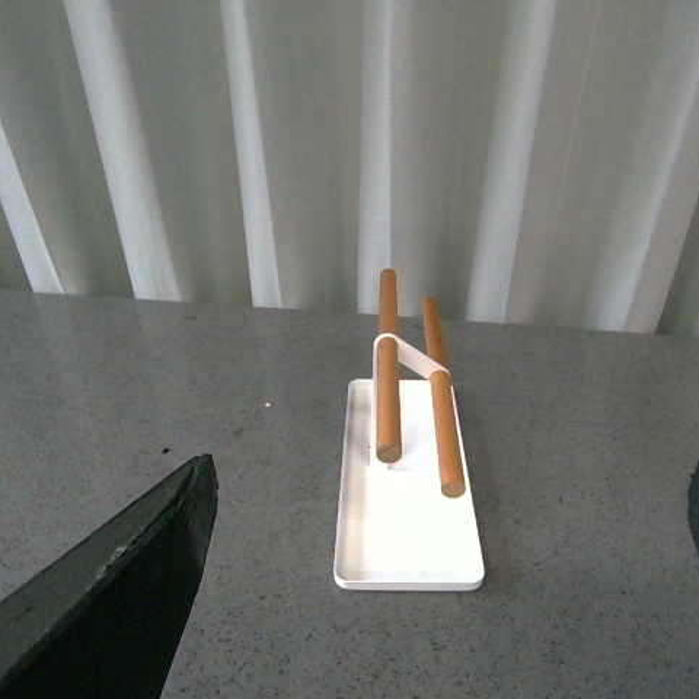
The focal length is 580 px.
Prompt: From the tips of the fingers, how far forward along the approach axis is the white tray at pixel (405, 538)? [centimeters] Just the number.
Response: 23.5

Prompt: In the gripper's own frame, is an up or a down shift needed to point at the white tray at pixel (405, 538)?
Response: down

